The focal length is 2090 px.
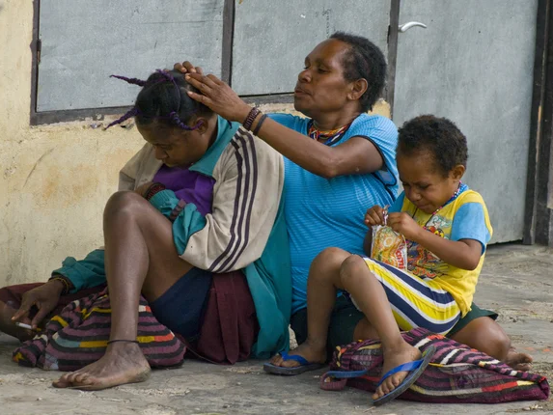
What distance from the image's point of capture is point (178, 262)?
7.61 meters

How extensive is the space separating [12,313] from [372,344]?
1605 mm

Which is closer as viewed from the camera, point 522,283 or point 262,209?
point 262,209

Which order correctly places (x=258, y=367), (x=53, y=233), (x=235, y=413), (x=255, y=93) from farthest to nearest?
1. (x=255, y=93)
2. (x=53, y=233)
3. (x=258, y=367)
4. (x=235, y=413)

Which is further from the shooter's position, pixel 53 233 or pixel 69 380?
pixel 53 233

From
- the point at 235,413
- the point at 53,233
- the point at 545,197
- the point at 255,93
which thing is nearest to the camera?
the point at 235,413

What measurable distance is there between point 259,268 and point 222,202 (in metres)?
0.36

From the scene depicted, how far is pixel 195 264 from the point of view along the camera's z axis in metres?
7.55

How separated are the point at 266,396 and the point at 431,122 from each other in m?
1.22

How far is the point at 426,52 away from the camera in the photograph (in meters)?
13.0

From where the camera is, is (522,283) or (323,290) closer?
(323,290)

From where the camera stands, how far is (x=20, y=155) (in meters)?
9.02

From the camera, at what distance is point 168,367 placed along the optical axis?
7.72 m

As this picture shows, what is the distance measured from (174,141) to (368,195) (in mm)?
864

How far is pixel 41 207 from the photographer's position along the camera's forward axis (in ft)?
30.3

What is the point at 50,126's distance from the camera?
9227 millimetres

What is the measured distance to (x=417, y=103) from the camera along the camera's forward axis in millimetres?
13023

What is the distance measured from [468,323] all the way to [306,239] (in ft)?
2.44

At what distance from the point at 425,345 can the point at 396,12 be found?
221 inches

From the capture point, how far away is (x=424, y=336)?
23.8 ft

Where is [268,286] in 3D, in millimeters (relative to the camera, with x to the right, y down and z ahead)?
(-29, 300, 7965)

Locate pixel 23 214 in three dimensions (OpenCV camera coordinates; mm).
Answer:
(-1101, 32, 9102)

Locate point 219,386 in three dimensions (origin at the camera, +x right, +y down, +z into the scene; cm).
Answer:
(-20, 63, 730)
